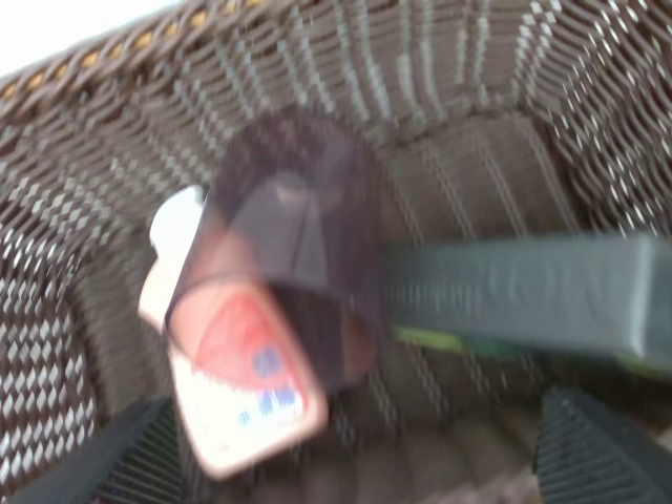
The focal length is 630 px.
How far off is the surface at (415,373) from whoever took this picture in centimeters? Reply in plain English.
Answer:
Estimated at 27.3 centimetres.
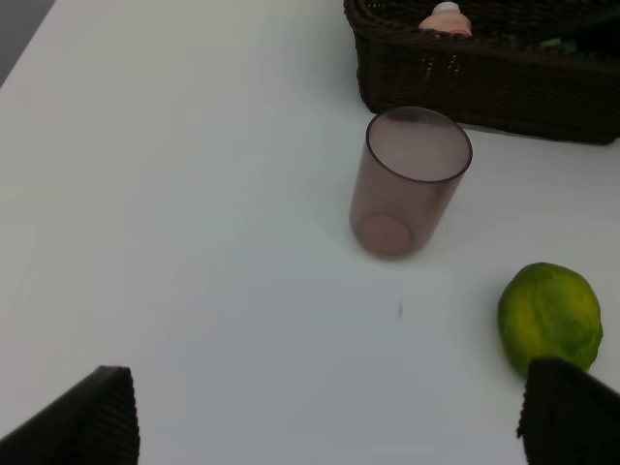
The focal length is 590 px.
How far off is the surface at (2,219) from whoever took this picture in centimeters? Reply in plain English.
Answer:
Estimated at 42.0 centimetres.
